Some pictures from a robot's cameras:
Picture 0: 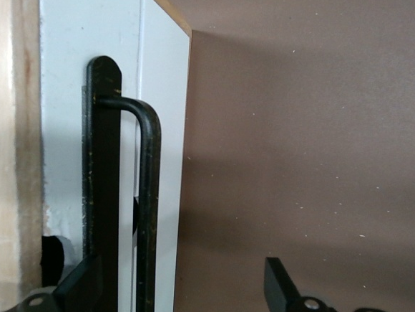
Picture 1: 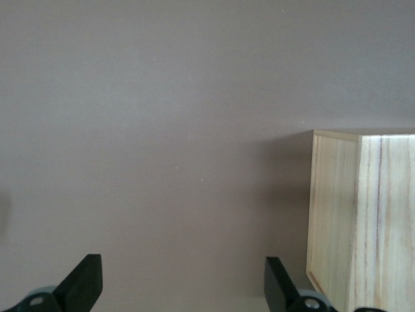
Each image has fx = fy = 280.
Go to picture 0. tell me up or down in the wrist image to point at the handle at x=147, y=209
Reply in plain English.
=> Up, in the image.
